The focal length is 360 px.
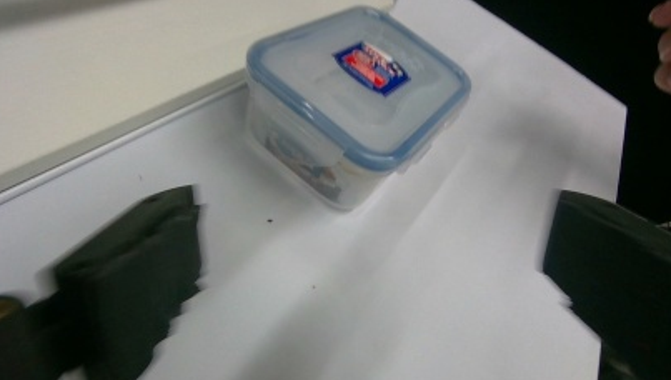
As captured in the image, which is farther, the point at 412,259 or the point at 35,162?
the point at 412,259

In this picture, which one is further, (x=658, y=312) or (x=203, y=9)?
(x=203, y=9)

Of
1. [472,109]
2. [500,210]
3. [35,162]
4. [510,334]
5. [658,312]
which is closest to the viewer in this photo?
[658,312]

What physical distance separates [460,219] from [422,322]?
0.077 meters

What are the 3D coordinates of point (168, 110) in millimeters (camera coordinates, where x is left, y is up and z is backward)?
(87, 41, -187)

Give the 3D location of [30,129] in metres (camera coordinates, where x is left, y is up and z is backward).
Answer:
(0.126, 0.025, -0.148)

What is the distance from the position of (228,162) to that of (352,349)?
11.0 centimetres

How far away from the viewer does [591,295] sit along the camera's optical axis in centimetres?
7.2

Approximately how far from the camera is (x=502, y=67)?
37.7cm

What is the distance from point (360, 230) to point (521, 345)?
0.101 meters

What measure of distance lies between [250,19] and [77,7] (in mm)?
99

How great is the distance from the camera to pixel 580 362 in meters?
0.190

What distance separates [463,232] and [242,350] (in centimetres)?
14.2

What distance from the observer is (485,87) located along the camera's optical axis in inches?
13.28

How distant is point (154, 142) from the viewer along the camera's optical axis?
0.182m

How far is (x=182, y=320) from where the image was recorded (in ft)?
0.456

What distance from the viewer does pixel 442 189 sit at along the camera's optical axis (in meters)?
0.234

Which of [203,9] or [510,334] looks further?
[203,9]

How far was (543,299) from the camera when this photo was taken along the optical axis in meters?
0.207

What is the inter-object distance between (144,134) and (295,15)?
0.490 ft

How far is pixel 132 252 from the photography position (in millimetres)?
62

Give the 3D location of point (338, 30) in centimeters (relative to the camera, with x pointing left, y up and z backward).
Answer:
(-0.2, 8.9, -20.1)

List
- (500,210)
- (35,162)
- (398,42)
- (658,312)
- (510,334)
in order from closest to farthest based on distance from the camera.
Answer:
(658,312)
(35,162)
(510,334)
(398,42)
(500,210)
